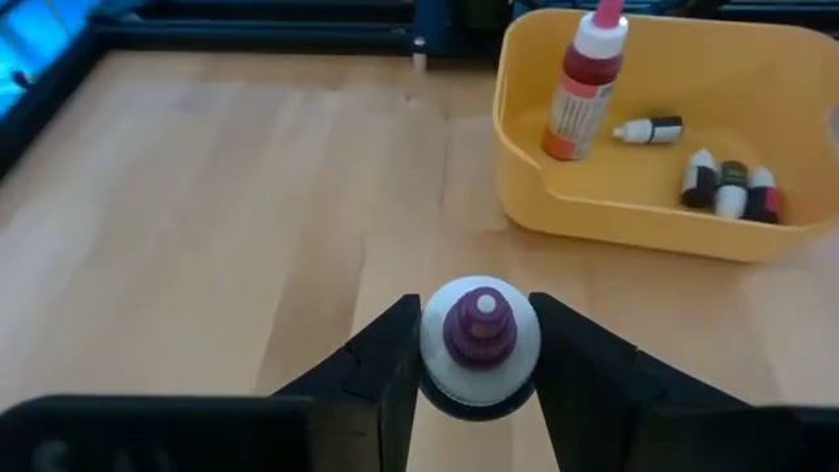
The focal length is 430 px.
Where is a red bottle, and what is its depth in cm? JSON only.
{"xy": [593, 60], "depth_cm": 24.6}
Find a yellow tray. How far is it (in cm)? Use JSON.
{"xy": [741, 76], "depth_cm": 28.5}
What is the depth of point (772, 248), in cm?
24.0
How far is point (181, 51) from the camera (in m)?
0.40
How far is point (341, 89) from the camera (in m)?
0.36
